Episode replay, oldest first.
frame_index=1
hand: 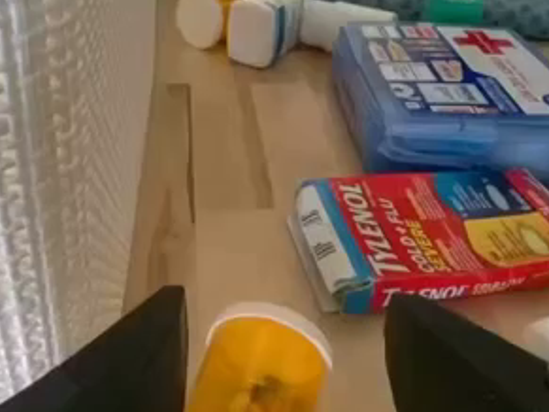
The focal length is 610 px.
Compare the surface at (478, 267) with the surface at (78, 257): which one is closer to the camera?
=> The surface at (78, 257).
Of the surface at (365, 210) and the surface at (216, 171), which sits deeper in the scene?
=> The surface at (216, 171).
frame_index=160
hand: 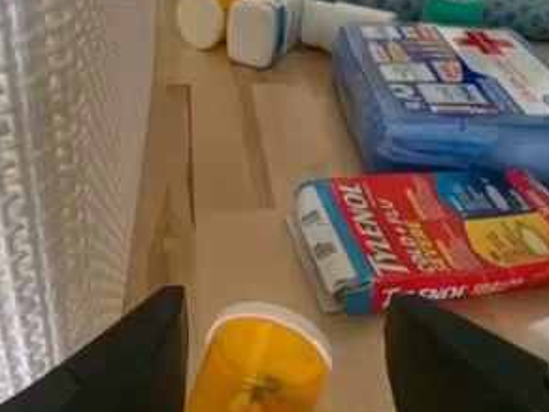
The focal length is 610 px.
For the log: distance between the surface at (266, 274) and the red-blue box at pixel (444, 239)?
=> 9.4 cm.
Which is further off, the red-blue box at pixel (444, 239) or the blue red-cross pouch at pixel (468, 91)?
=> The blue red-cross pouch.
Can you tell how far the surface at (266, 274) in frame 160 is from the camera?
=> 32.2 cm.
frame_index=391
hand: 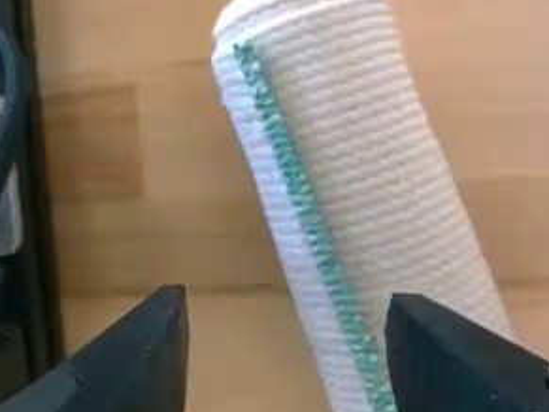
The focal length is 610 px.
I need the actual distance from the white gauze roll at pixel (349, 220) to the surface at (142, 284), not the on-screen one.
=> 9.6 cm.
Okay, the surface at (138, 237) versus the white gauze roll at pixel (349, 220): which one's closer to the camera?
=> The white gauze roll at pixel (349, 220).
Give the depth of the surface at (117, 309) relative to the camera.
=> 21.9 cm.
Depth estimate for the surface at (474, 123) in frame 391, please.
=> 19.6 cm.
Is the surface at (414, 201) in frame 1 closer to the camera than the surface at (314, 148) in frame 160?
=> Yes.
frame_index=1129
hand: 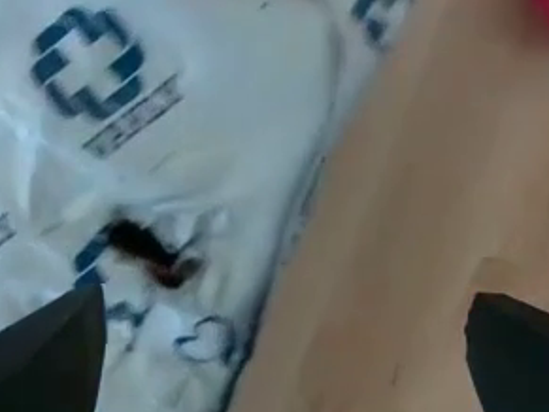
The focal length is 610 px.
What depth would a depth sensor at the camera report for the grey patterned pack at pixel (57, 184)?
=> 13.4 cm.
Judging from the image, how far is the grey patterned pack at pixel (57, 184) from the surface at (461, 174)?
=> 13.6 cm.
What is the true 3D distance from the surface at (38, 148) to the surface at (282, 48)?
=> 5.8 cm.
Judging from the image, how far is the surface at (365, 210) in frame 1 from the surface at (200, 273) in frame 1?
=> 9.4 cm.
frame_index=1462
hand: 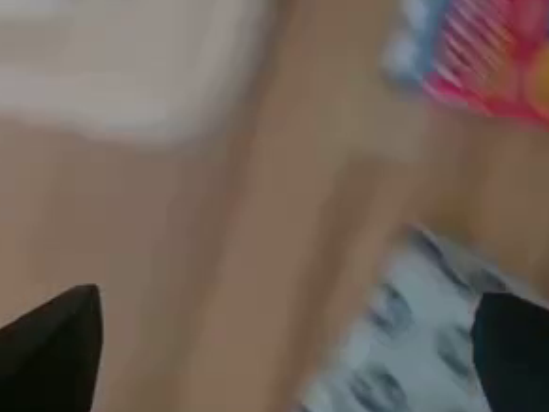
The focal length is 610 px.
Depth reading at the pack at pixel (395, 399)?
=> 38.5 cm.
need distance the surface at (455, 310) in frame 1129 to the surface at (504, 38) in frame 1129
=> 9.5 cm.
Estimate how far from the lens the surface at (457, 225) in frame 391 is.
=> 15.8 cm.
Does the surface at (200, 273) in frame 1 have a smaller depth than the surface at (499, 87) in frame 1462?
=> Yes.
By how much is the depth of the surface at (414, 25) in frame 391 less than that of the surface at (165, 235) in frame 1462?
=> 19.9 cm.
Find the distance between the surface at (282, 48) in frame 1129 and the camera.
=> 13.4 cm.
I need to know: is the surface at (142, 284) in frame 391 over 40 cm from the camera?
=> No.
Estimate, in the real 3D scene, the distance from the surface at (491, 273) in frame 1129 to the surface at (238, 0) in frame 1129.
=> 14.1 cm.
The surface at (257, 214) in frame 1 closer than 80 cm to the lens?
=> Yes.
